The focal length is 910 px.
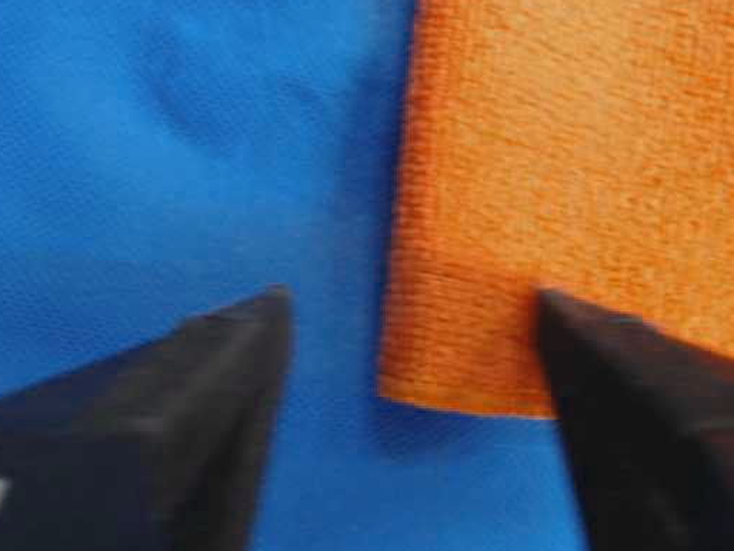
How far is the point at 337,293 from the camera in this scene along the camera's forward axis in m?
0.163

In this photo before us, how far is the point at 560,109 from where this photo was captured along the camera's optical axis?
0.155m

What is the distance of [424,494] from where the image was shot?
166 mm

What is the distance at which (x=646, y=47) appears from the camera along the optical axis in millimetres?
157

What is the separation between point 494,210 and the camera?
0.153 metres

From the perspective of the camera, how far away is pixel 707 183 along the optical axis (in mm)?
158

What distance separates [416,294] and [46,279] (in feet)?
0.209

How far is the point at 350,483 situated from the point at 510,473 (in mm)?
30

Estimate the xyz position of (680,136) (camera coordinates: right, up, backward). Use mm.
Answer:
(55, 24, -158)

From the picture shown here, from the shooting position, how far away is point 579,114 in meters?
0.155

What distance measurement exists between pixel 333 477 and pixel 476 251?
49 mm

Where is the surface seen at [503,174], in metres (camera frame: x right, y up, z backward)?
(0.023, 0.017, -0.153)

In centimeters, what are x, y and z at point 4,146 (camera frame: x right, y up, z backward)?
(-6.2, 2.2, -15.6)

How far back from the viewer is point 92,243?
0.158 m

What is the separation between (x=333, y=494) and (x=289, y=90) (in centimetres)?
7.3

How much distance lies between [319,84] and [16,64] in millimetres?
52

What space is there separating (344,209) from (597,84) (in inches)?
1.92

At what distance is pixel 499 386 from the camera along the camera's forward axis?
16.8 cm
